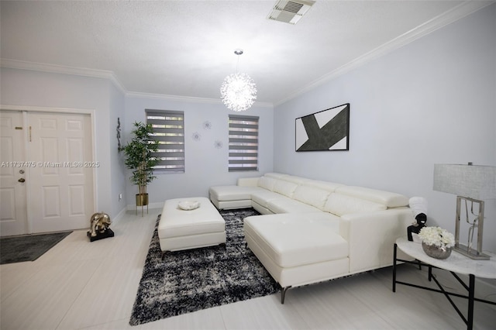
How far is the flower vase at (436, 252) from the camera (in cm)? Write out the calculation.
Edge pixels: (421, 245), (451, 250)
True span ≈ 23.8 cm
Span in the image = √((451 − 421)² + (250 − 245)²) = 30 px
Focal length ≈ 210 px
Distance from the camera = focal length × true span ÷ span in the image = 210 × 23.8 ÷ 30 = 166.6 cm
